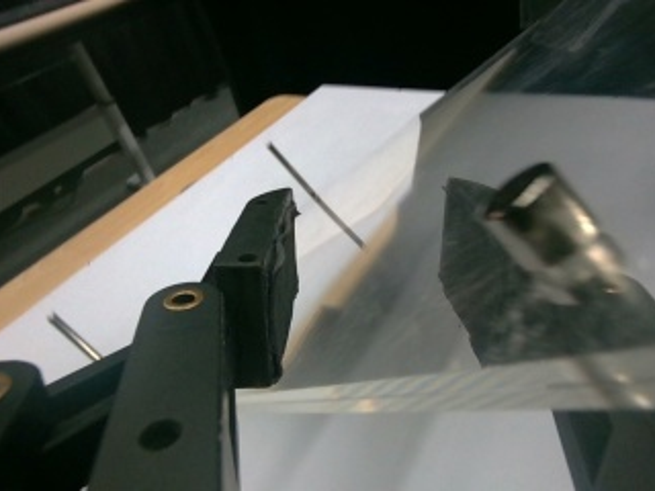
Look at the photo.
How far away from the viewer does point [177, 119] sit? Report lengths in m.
About 2.551 metres.
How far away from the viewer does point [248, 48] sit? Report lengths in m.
About 1.249 metres.
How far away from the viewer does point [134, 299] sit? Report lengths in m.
About 0.372 metres.
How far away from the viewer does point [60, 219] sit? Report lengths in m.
About 1.918 metres.
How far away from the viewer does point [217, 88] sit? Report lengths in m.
About 2.716 metres.
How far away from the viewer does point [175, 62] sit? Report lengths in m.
About 2.416 metres.
